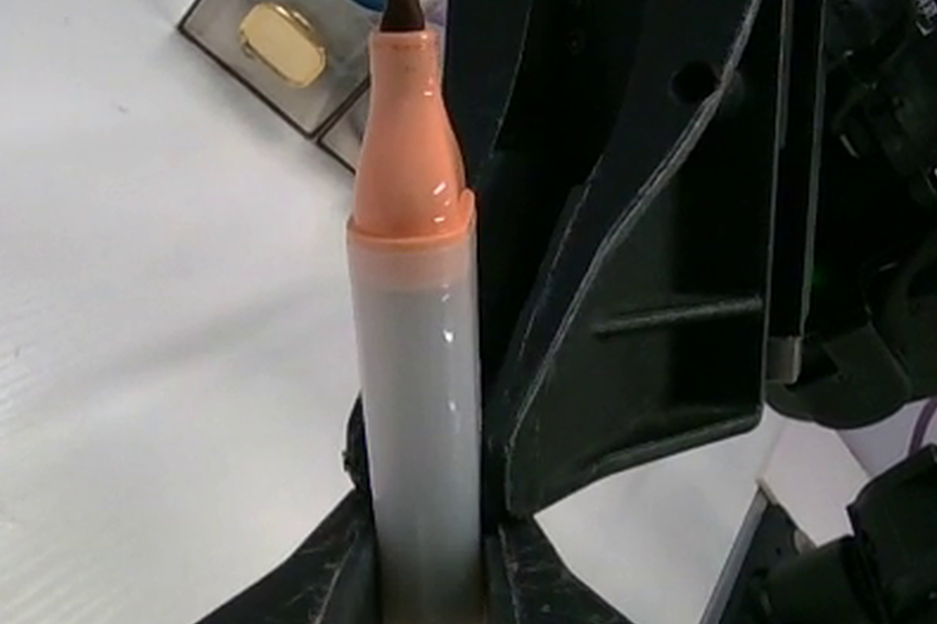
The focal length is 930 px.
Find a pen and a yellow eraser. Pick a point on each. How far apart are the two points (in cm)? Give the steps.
Pen: pixel (413, 373), depth ≈ 10.7 cm
Yellow eraser: pixel (281, 46), depth ≈ 40.8 cm
Gap across the image ≈ 17.5 cm
Depth gap = 40.8 - 10.7 = 30.1 cm
Distance = √(gap across the image² + depth gap²) = √(17.5² + 30.1²) = 34.8 cm
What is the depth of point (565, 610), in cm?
9.4
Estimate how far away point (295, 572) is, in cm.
10.3
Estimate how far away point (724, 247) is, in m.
0.170
